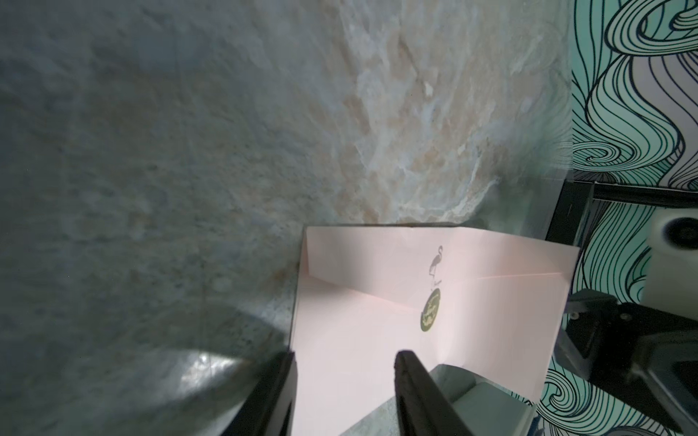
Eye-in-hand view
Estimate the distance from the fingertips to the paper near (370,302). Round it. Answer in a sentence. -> Right now, the paper near (370,302) is 4 centimetres from the gripper tips.
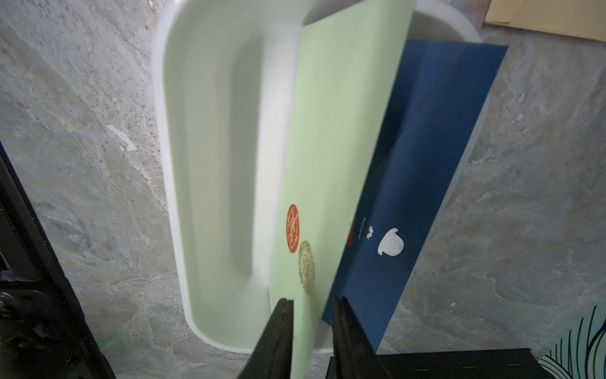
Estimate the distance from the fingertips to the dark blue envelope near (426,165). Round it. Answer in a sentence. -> Right now, the dark blue envelope near (426,165) is 9 centimetres from the gripper tips.
